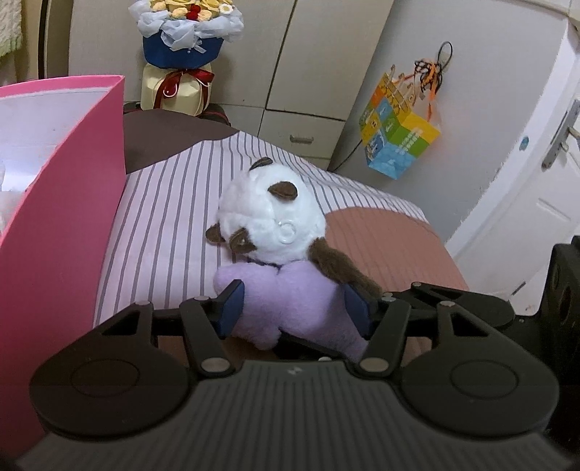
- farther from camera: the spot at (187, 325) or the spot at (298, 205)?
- The spot at (298, 205).
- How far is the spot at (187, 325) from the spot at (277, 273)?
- The distance is about 9.0 cm.
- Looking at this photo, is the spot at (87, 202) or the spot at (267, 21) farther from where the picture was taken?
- The spot at (267, 21), by depth.
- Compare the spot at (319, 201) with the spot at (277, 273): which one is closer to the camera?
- The spot at (277, 273) is nearer.
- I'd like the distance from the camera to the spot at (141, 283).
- 16.6 cm, roughly.
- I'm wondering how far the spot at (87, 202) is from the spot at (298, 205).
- Best guess: 13.6 cm.
